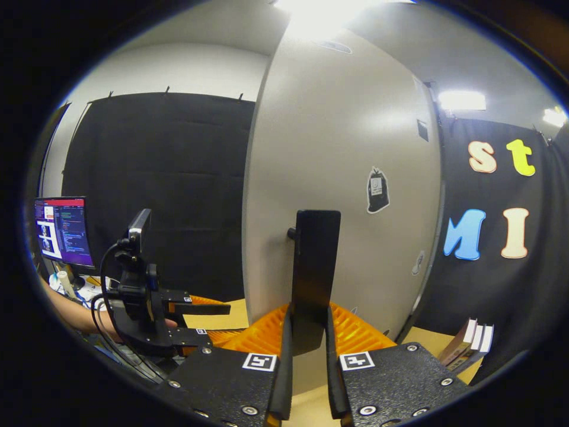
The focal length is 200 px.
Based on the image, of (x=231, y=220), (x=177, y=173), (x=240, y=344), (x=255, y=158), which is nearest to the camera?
(x=240, y=344)

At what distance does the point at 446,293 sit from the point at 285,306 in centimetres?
96.0

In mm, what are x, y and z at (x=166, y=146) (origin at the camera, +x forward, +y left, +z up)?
(503, 403, 250)

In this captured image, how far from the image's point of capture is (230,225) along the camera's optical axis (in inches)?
26.65

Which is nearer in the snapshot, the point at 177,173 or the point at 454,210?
the point at 177,173

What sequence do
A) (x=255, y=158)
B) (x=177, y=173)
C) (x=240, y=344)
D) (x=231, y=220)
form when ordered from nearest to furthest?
(x=240, y=344) < (x=255, y=158) < (x=177, y=173) < (x=231, y=220)

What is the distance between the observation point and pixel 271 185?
0.115 meters

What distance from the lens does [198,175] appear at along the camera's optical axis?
0.596 m

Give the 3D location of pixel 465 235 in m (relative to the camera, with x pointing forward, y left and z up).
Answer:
(0.612, -0.897, -0.119)

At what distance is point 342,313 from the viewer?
0.362 ft

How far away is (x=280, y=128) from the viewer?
113mm

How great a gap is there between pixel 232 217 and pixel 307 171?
0.590 m

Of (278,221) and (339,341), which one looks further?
(278,221)

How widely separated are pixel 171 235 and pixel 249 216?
57.3 cm

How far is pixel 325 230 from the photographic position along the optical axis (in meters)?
0.113

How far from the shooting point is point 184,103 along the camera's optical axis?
499 mm

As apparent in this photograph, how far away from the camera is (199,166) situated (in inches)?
23.30

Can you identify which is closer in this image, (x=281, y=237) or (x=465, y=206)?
(x=281, y=237)

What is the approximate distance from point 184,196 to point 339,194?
0.572 m

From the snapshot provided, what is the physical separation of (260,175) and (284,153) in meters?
0.024

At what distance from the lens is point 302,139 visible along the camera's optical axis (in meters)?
0.123

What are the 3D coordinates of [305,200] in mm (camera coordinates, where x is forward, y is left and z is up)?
(129, -14, 10)

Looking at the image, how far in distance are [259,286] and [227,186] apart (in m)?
0.594
